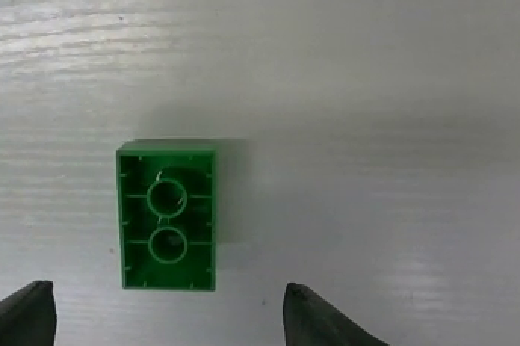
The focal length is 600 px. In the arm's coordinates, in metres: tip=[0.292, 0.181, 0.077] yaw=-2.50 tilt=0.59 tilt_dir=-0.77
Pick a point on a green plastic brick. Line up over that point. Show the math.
Green plastic brick: pixel (165, 177)
Going straight down, the gripper lands at: (189, 237)
Offset right in the picture: about -0.007 m
Offset up in the picture: about 0.021 m
Picture right, in the arm's axes = (cos(yaw), sin(yaw)) = (cos(-2.50), sin(-2.50)) = (-0.801, -0.598)
Picture up, in the arm's axes = (-sin(yaw), cos(yaw)) = (0.598, -0.801)
Move = offset right * picture right + offset up * picture up = -0.007 * (-0.801, -0.598) + 0.021 * (0.598, -0.801) = (0.018, -0.013) m
New position = tip + move = (0.292, 0.181) + (0.018, -0.013) = (0.310, 0.168) m
Length of the move = sqrt(0.018^2 + (-0.013)^2) = 0.022 m
Lined up before the move (within 0.02 m)? 0.022 >= 0.02, so no
